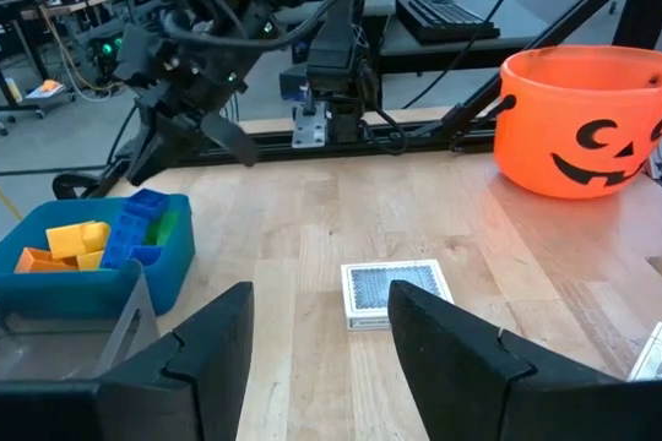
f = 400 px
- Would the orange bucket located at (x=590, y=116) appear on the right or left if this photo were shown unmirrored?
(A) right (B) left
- (A)
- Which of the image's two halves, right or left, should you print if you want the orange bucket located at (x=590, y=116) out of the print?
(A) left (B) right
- (A)
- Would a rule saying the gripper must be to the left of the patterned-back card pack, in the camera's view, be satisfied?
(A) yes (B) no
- (A)
